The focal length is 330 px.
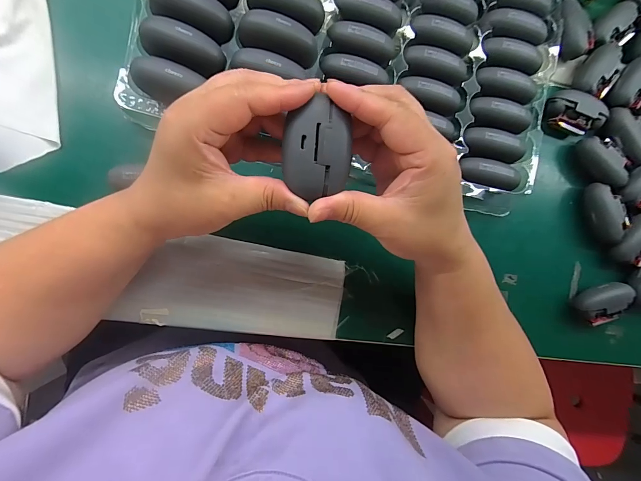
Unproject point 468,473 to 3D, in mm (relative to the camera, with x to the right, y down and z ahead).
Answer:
(102, 162, 237)

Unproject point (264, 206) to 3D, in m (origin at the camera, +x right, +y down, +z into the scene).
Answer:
(-0.038, -0.023, 0.223)

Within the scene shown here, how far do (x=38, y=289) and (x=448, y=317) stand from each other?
0.960 feet

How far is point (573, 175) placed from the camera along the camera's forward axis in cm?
37.9

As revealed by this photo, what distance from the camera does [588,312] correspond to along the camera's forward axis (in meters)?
0.366

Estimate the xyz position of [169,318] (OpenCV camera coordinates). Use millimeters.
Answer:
(-140, 72, 303)

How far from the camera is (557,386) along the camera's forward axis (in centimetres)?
77.6

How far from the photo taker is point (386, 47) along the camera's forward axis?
12.32 inches

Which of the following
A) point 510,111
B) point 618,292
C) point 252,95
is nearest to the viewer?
point 252,95

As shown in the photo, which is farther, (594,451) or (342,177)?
(594,451)

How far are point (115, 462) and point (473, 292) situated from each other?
9.89 inches

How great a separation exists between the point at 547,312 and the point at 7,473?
449 millimetres

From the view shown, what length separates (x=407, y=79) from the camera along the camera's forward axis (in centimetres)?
32.0

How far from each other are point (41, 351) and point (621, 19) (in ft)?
2.063

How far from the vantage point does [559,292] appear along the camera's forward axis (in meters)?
0.376

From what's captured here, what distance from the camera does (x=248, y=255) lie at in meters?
0.317

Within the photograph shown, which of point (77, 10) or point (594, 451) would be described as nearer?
point (77, 10)

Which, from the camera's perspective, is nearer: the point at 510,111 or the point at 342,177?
the point at 342,177

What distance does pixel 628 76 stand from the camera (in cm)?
36.9

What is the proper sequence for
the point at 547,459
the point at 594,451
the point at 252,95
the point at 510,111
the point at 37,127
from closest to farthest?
the point at 252,95 < the point at 547,459 < the point at 37,127 < the point at 510,111 < the point at 594,451

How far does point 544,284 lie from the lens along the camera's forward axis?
369mm

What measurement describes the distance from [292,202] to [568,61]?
38.3cm

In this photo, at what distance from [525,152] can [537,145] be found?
0.012m
